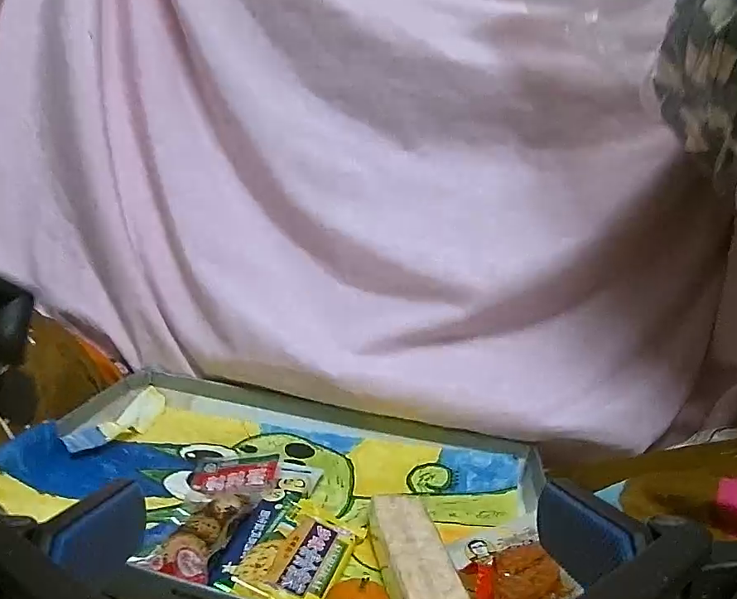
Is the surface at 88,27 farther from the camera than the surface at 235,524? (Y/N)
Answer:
Y
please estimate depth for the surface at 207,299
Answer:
roughly 511 mm
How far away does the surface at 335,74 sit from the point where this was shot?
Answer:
roughly 543 mm
